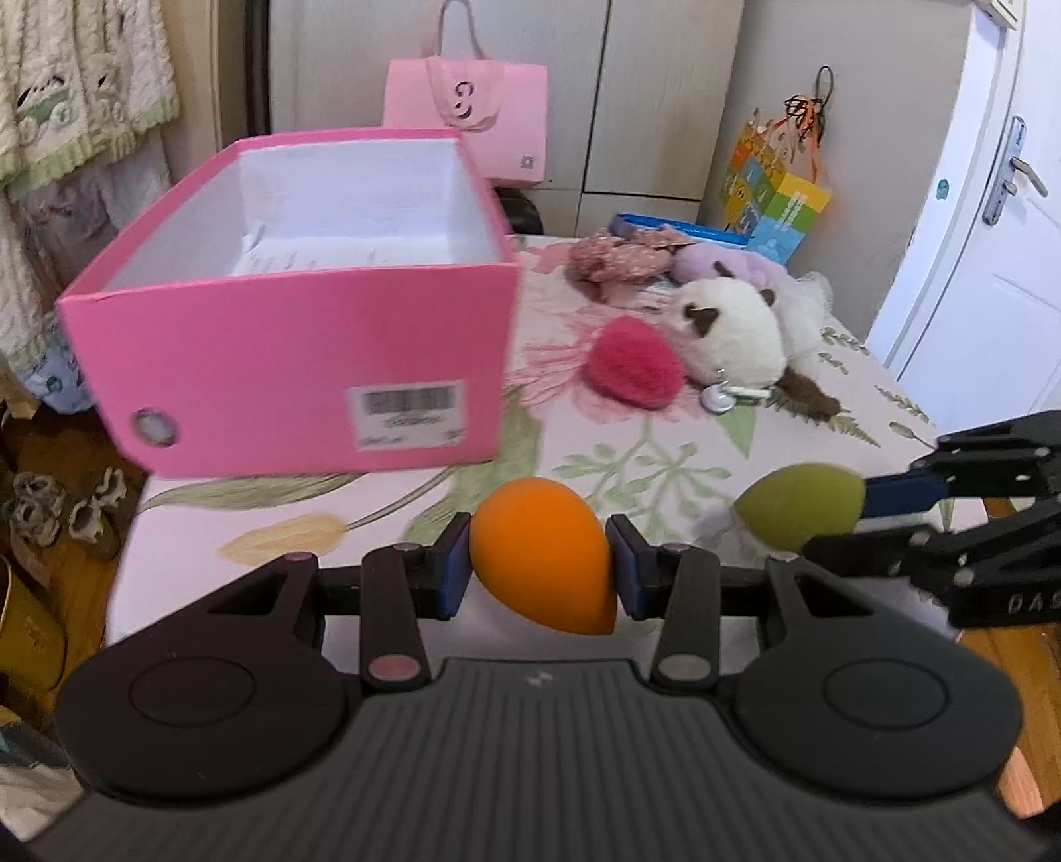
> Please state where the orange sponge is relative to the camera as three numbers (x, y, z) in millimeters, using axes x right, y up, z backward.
(1, -41, -126)
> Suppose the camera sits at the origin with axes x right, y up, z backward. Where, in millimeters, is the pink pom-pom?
(56, 23, -277)
